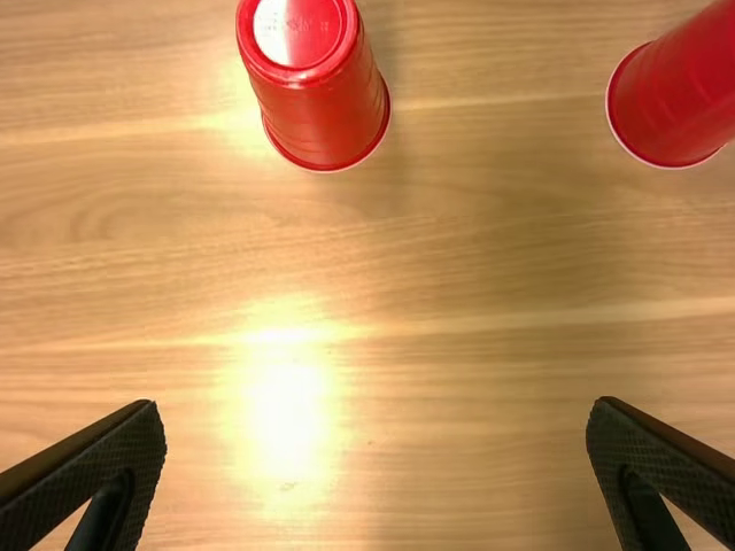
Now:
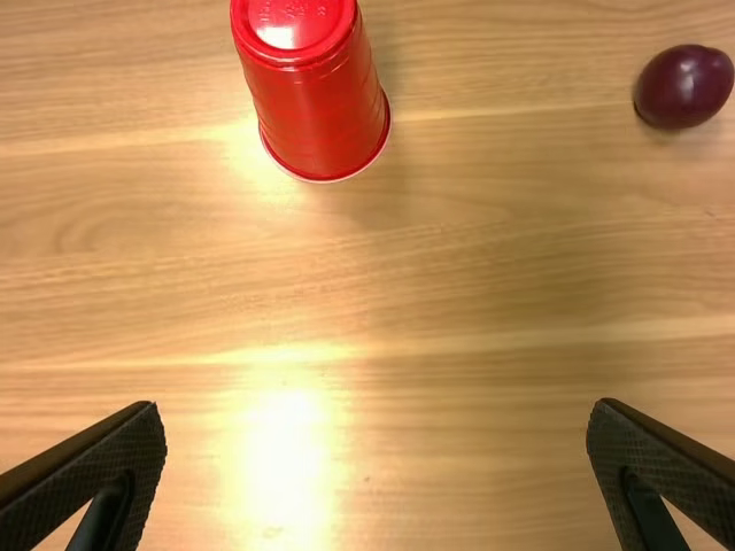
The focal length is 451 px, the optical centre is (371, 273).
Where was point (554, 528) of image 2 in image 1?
[531, 482]
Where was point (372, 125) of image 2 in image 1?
[373, 120]
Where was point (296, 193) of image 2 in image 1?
[300, 183]
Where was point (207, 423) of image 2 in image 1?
[226, 395]
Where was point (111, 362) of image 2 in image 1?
[135, 342]
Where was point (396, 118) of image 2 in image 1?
[396, 107]
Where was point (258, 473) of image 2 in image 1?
[274, 438]
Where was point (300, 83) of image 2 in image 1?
[305, 97]
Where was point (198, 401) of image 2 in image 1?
[217, 376]
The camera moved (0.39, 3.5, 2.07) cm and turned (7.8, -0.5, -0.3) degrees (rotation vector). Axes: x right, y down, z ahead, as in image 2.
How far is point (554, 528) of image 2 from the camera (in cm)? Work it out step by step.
Same point in image 1: (531, 482)
Lens distortion: small
With the camera's turn undone = (531, 482) rotated by (-7.8, 0.5, 0.3) degrees = (547, 564)
Disparity in y = 564 − 528 = 36 px
Pixels from centre = 564 − 273 = 291 px
Depth = (focal length × move down − pixels from centre × move ahead) ÷ disparity = (451 × 3.5 − 291 × 2.07) ÷ 36 = (1578.5 − 602.37) ÷ 36 = 976.13 ÷ 36 = 27.1 cm
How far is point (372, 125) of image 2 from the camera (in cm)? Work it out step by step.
Same point in image 1: (373, 120)
Lens distortion: small
With the camera's turn undone = (373, 120) rotated by (-7.8, 0.5, 0.3) degrees = (377, 186)
Disparity in y = 186 − 125 = 61 px
Pixels from centre = 186 − 273 = -87 px
Depth = (focal length × move down − pixels from centre × move ahead) ÷ disparity = (451 × 3.5 − (-87) × 2.07) ÷ 61 = (1578.5 − (-180.09)) ÷ 61 = 1758.59 ÷ 61 = 28.8 cm
